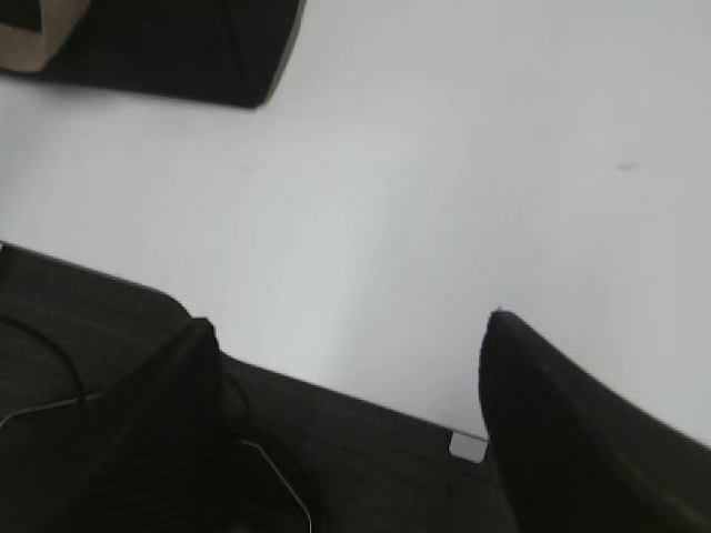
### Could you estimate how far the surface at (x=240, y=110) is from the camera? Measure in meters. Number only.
0.360

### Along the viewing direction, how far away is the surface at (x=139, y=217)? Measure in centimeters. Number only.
34.3

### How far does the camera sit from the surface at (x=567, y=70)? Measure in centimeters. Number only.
36.0

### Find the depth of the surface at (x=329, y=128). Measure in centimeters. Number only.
35.5

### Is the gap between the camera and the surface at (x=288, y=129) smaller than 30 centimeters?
No

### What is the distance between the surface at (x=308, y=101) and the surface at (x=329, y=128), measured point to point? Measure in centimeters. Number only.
2.4

